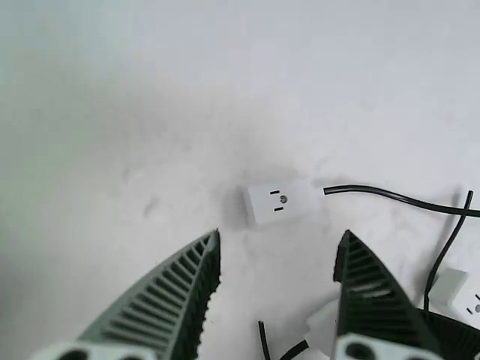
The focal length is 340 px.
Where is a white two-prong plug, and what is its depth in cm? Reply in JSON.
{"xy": [275, 202], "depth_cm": 25.2}
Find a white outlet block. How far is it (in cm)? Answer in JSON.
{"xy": [454, 294], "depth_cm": 24.5}
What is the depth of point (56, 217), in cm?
24.4
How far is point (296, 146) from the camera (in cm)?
28.0
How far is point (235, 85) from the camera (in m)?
0.285
